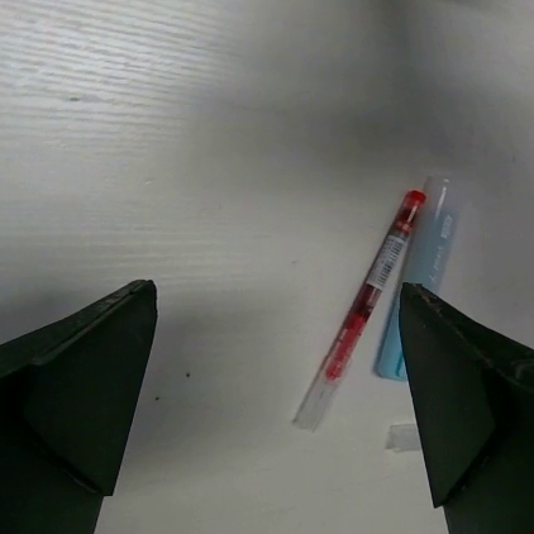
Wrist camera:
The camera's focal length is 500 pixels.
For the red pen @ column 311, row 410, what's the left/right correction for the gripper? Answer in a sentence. Centering the tool tip on the red pen @ column 311, row 410 calls for a sideways translation of 1.6 cm to the right.
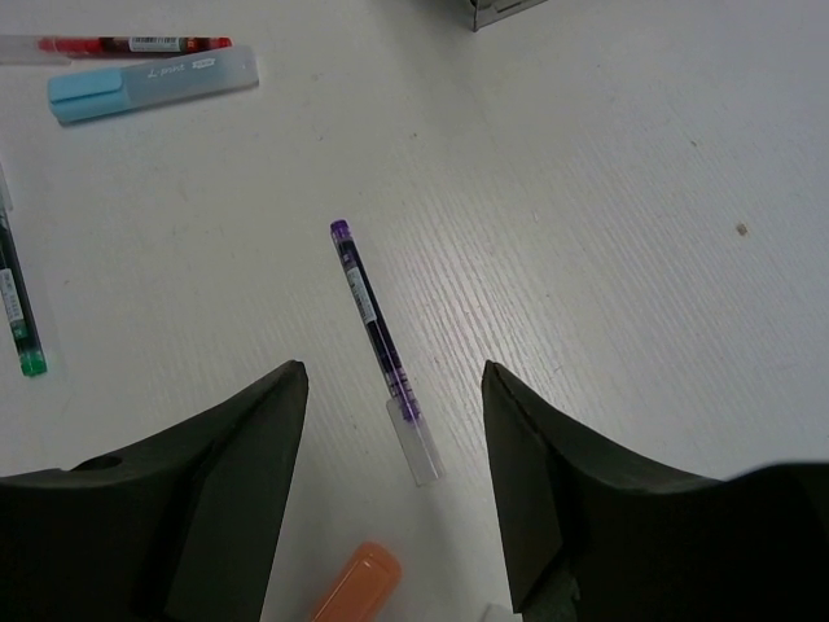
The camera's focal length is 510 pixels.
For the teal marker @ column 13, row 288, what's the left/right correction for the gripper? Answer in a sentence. Centering the tool tip on the teal marker @ column 13, row 288 calls for a sideways translation of 20.6 cm to the left.
